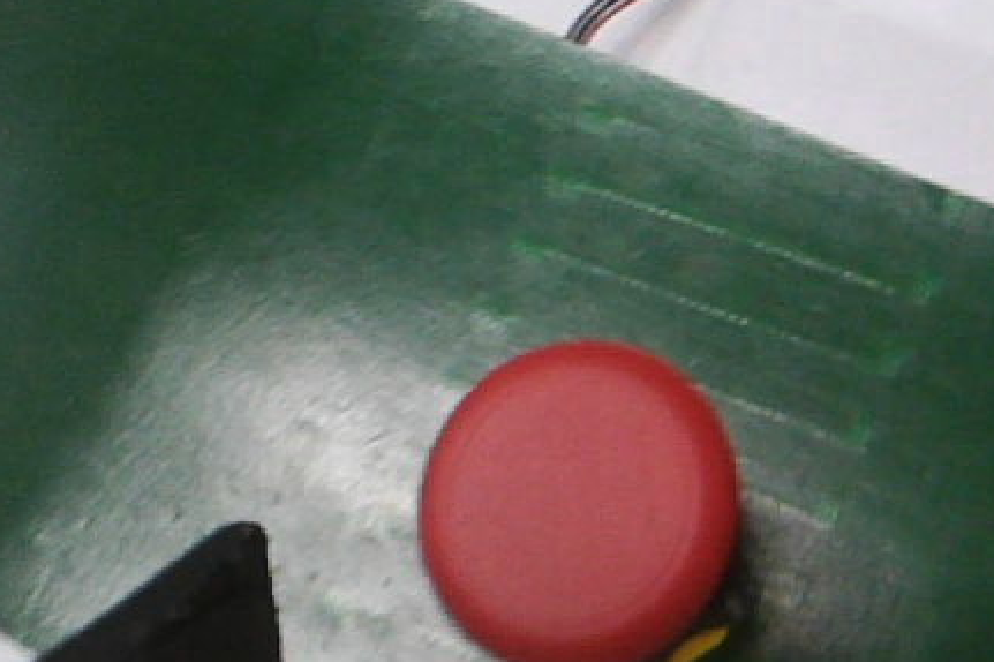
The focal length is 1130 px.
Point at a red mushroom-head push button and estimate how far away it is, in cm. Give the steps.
Location: (580, 503)
Edge pixels: (420, 548), (742, 504)
Apparent size = sqrt((742 - 420)^2 + (548 - 504)^2) = 325 px
Real size: about 4.1 cm
Depth = focal length * real size / apparent size = 1130 * 4.1 / 325 = 14.3 cm
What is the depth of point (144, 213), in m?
0.235
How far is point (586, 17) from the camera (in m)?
0.301
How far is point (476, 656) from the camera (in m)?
0.201
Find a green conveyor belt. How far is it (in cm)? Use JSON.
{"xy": [197, 181], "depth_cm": 23.7}
